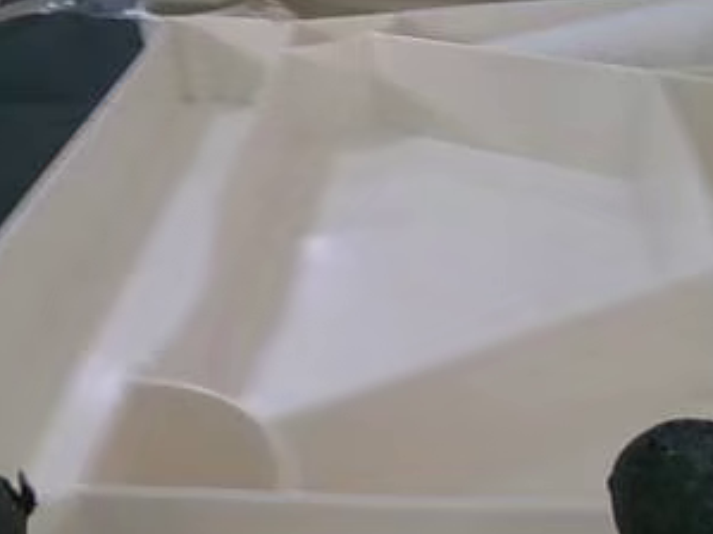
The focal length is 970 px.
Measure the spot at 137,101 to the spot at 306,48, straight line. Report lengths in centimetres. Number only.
6.1
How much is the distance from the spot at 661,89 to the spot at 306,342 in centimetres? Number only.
12.7
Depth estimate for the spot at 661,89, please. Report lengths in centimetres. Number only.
28.8
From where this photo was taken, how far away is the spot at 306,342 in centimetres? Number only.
23.8
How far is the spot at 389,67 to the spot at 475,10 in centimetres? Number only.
3.6
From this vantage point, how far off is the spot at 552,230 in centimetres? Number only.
27.5
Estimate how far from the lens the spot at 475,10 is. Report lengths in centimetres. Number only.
34.4
